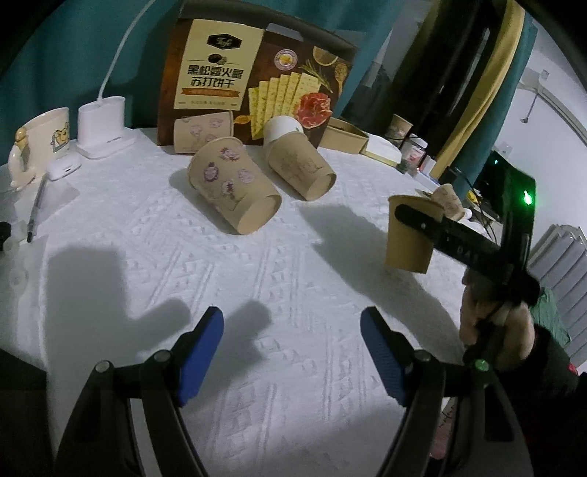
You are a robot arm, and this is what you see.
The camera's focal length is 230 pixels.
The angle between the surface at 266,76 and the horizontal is 90°.
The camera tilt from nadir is 49°.
